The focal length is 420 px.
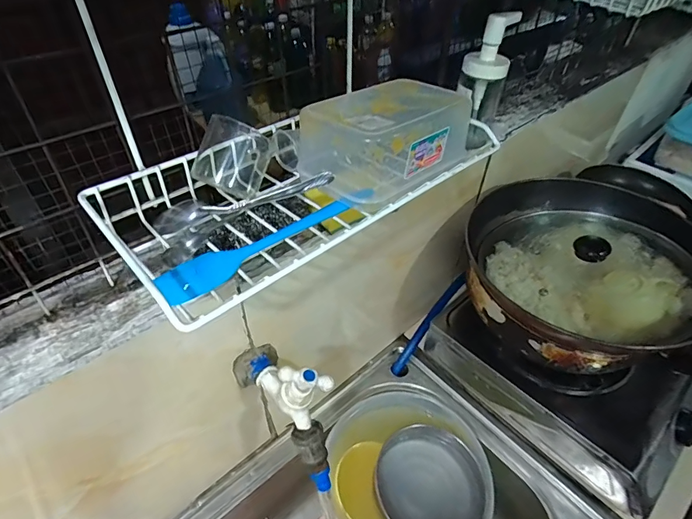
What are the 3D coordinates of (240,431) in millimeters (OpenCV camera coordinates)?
(-144, 234, 571)

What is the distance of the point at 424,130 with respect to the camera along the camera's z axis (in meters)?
0.369

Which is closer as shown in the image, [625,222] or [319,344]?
[319,344]

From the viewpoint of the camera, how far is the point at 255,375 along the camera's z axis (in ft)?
1.551

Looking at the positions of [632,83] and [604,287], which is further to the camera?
[632,83]

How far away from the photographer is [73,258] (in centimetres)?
37.6

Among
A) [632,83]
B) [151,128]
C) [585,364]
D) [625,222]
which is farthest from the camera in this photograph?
[632,83]

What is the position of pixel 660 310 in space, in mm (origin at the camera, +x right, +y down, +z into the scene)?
(389, 63, 520)

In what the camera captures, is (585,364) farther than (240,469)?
No

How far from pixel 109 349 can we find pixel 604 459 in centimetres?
58.5

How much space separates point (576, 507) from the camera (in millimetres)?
595

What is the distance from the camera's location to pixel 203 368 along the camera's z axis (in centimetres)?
42.7

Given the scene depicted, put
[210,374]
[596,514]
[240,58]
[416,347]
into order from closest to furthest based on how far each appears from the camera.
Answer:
[210,374], [596,514], [416,347], [240,58]

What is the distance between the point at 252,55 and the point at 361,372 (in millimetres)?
1181

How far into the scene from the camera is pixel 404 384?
735mm

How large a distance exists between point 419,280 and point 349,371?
23.3 cm

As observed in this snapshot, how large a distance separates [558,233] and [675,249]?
152mm

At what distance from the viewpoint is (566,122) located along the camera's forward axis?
3.770 feet

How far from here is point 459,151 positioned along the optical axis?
429mm

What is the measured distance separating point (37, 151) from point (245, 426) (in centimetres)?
41.1

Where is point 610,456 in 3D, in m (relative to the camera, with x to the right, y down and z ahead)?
(0.330, 0.246, 0.525)

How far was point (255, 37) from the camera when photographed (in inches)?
54.73

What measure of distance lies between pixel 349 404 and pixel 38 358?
0.473m
